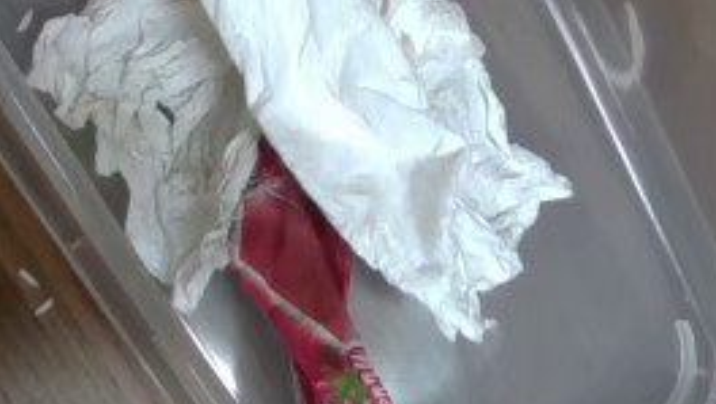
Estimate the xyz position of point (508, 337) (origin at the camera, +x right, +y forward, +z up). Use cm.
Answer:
(5.1, 30.5, -4.7)

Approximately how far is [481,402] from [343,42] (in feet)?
0.452

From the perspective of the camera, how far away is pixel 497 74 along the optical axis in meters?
0.301

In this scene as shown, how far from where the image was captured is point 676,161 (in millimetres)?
322

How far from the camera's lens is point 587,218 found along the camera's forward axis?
0.317 meters

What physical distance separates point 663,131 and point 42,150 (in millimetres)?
211

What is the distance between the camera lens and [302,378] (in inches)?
9.05

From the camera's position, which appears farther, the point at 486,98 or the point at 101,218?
the point at 486,98

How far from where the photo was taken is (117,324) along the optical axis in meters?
0.251

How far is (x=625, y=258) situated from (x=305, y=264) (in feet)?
0.452

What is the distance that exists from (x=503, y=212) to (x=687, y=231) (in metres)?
0.095

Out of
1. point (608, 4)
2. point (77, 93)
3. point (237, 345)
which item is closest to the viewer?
point (77, 93)

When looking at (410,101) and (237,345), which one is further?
(237,345)

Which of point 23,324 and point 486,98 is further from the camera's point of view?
point 486,98

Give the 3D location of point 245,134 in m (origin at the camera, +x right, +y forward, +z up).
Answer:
(-0.031, 0.243, 0.018)

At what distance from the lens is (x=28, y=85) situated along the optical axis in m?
0.234

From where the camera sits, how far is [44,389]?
24.4cm

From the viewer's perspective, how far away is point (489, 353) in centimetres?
30.2

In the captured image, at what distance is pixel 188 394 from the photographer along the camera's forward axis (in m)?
0.260

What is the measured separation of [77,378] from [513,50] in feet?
0.577

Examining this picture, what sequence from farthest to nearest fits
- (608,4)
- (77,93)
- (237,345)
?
(608,4) > (237,345) > (77,93)

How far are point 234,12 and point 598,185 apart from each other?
0.157m

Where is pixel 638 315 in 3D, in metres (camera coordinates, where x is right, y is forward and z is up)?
(0.102, 0.327, -0.042)
